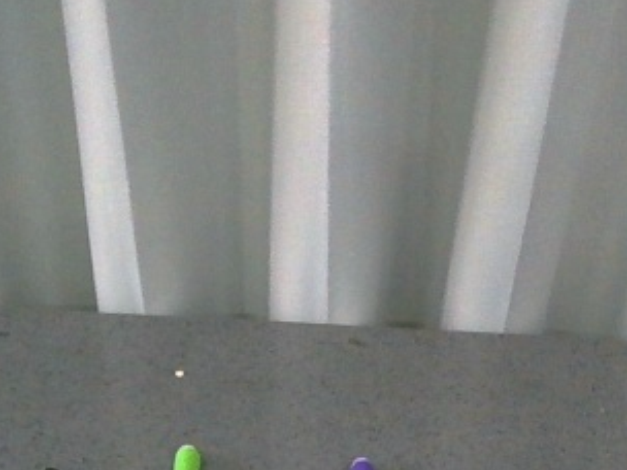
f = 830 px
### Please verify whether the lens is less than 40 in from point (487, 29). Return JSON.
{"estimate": true}

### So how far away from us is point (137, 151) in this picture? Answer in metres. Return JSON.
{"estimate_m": 0.614}

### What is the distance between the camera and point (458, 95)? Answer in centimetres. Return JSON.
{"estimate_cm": 62.3}

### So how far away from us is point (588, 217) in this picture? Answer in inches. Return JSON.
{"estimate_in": 26.4}

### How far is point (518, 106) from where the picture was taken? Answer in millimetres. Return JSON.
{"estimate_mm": 592}

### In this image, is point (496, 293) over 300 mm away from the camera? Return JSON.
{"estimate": true}

